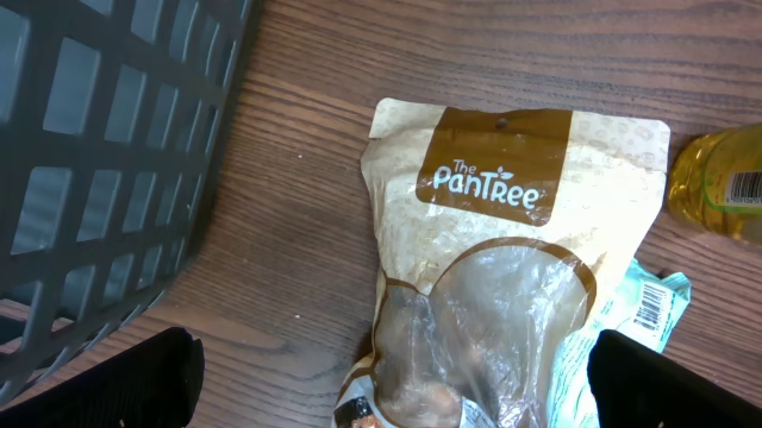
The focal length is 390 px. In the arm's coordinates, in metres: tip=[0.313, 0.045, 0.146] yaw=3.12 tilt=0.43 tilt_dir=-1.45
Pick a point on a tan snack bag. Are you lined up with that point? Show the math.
Tan snack bag: pixel (517, 194)
Spot straight below the gripper: (394, 271)
Offset right in the picture ≈ 0.061 m
Offset up in the picture ≈ 0.041 m
Picture right, in the arm's axes = (cos(yaw), sin(yaw)) = (cos(3.12), sin(3.12)) = (-1.000, 0.022)
Picture up, in the arm's axes = (-sin(yaw), cos(yaw)) = (-0.022, -1.000)
Move = offset right × picture right + offset up × picture up = 0.061 × (-1.000, 0.022) + 0.041 × (-0.022, -1.000) = (-0.062, -0.040) m
Goal = tip + move = (0.313, 0.045) + (-0.062, -0.040) = (0.251, 0.005) m
Distance to move = √((-0.062)² + (-0.040)²) = 0.074 m
Lined up (within 0.02 m)? 0.074 ≥ 0.02, so no
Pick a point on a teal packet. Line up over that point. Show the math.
Teal packet: pixel (641, 310)
Spot straight below the gripper: (394, 271)
Offset right in the picture ≈ 0.139 m
Offset up in the picture ≈ -0.023 m
Picture right, in the arm's axes = (cos(yaw), sin(yaw)) = (cos(3.12), sin(3.12)) = (-1.000, 0.022)
Picture up, in the arm's axes = (-sin(yaw), cos(yaw)) = (-0.022, -1.000)
Move = offset right × picture right + offset up × picture up = 0.139 × (-1.000, 0.022) + (-0.023) × (-0.022, -1.000) = (-0.138, 0.026) m
Goal = tip + move = (0.313, 0.045) + (-0.138, 0.026) = (0.175, 0.071) m
Distance to move = √((-0.138)² + 0.026²) = 0.140 m
Lined up before the move (within 0.02 m)? 0.140 ≥ 0.02, so no
